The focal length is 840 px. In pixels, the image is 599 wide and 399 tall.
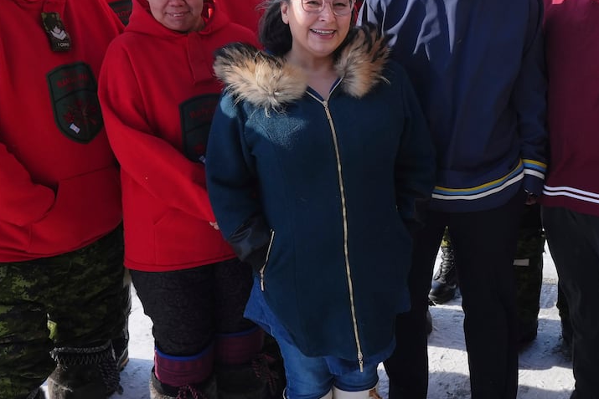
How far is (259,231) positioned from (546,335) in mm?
2072

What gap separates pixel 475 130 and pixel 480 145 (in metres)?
0.06

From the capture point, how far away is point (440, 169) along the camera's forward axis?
2969 millimetres

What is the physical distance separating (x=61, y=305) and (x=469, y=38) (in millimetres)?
1837

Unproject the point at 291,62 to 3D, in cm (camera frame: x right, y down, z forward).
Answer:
(-2, -46, 283)

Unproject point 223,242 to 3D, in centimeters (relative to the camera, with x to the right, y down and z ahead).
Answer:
(-26, 15, 315)

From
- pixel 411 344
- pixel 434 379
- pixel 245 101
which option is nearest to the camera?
pixel 245 101

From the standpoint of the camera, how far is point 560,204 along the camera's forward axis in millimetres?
2987

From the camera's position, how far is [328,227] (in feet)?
9.19

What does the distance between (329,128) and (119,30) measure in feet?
3.75

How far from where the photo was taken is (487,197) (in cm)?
294

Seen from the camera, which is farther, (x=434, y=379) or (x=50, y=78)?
(x=434, y=379)

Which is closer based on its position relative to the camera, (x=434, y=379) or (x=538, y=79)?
(x=538, y=79)

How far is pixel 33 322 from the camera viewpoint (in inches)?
130

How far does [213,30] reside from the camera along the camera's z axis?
312 cm

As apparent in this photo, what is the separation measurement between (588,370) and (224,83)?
182 centimetres

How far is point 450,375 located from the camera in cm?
400

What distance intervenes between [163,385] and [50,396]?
65cm

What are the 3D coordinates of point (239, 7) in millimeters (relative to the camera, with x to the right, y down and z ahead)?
(-267, -877, 3890)

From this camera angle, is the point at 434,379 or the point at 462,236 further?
the point at 434,379

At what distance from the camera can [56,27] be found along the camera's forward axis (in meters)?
3.11

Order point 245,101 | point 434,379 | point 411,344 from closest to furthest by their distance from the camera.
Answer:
1. point 245,101
2. point 411,344
3. point 434,379

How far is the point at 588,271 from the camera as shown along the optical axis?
307 cm
